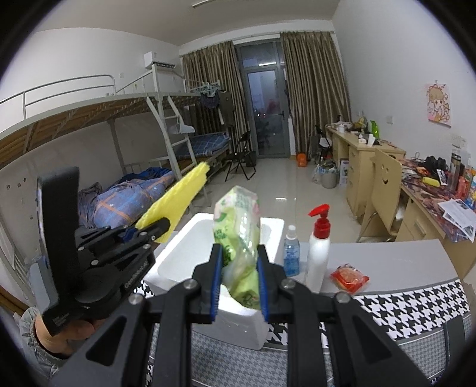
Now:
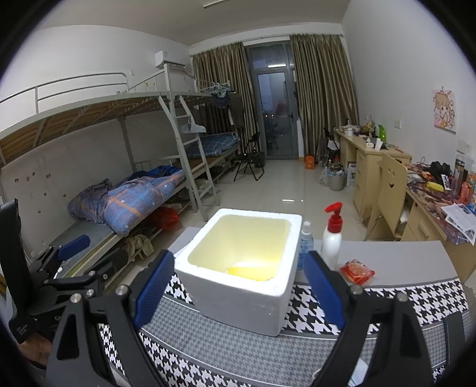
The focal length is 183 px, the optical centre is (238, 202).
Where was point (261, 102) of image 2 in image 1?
[251, 101]
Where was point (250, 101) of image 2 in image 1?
[240, 100]
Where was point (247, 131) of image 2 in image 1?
[238, 130]
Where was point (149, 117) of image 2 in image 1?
[139, 119]
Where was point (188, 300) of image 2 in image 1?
hidden
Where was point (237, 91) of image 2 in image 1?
[227, 90]
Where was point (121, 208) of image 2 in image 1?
[110, 212]
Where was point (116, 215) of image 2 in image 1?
[105, 220]
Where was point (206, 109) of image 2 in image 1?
[196, 109]
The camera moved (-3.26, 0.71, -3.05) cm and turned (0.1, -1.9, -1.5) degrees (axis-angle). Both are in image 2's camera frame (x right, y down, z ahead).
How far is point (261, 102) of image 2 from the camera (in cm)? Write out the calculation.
Match in image 1: (251, 101)
Lens distortion: too large to triangulate
Depth by eye ≈ 340.8 cm
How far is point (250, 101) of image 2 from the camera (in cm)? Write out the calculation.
Match in image 1: (240, 100)
Lens distortion: too large to triangulate
Depth by eye ≈ 330.5 cm
